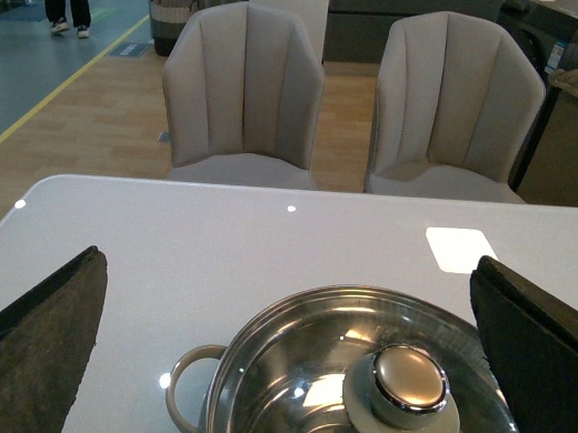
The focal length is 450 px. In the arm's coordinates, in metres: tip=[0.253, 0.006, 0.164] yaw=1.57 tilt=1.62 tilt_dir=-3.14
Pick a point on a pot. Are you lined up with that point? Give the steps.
Pot: pixel (258, 365)
Where the gripper would land, going straight down: below the picture
Gap right in the picture ≈ 0.009 m
Gap up in the picture ≈ 0.163 m
Picture right, in the arm's axes = (cos(yaw), sin(yaw)) = (cos(1.57), sin(1.57)) = (0.001, 1.000)
Picture up, in the arm's axes = (-sin(yaw), cos(yaw)) = (-1.000, 0.001)
Move = gap right × picture right + gap up × picture up = 0.009 × (0.001, 1.000) + 0.163 × (-1.000, 0.001) = (-0.163, 0.009) m
Target = tip + move = (0.253, 0.006) + (-0.163, 0.009) = (0.090, 0.015) m
Distance to move = √((-0.163)² + 0.009²) = 0.163 m
Lined up (within 0.02 m)? 0.163 ≥ 0.02, so no
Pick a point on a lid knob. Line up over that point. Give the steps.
Lid knob: pixel (405, 380)
Where the gripper would land, going straight down: below the picture
Gap right in the picture ≈ 0.094 m
Gap up in the picture ≈ 0.099 m
Picture right, in the arm's axes = (cos(yaw), sin(yaw)) = (cos(1.57), sin(1.57)) = (0.001, 1.000)
Picture up, in the arm's axes = (-sin(yaw), cos(yaw)) = (-1.000, 0.001)
Move = gap right × picture right + gap up × picture up = 0.094 × (0.001, 1.000) + 0.099 × (-1.000, 0.001) = (-0.099, 0.094) m
Target = tip + move = (0.253, 0.006) + (-0.099, 0.094) = (0.154, 0.100) m
Distance to move = √((-0.099)² + 0.094²) = 0.137 m
Lined up already (within 0.02 m)? 0.137 ≥ 0.02, so no
